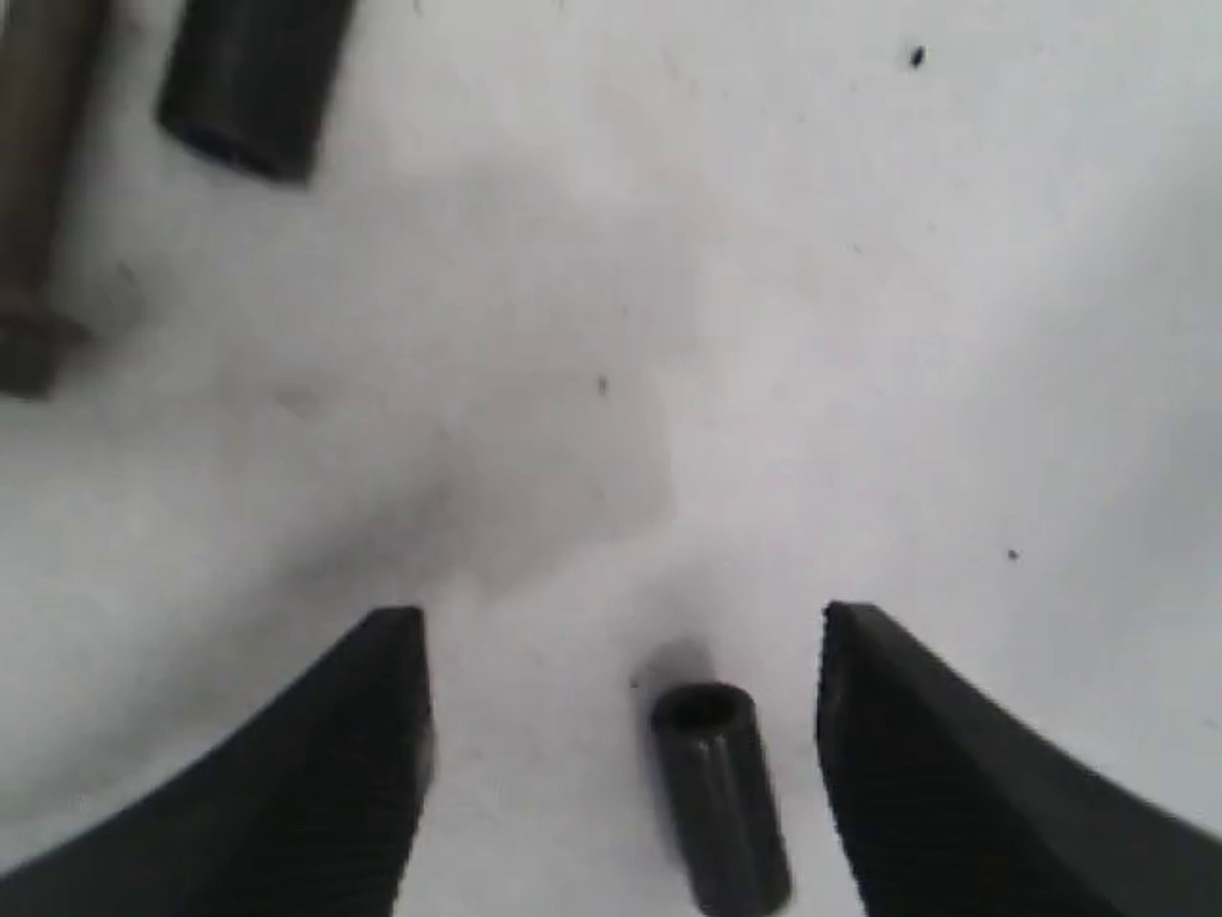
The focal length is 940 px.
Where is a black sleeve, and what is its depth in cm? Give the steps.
Position in the image: (724, 795)
Edge pixels: (670, 812), (771, 790)
Size in the image = √((771 − 670)² + (812 − 790)²) = 103 px
True size ≈ 1.7 cm
Depth = focal length × true size / size in the image = 940 × 1.7 / 103 = 15.5 cm
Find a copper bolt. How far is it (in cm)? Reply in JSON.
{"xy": [39, 191], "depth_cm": 10.3}
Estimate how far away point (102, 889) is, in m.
0.062
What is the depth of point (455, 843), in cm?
15.2
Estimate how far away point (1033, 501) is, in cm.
22.4
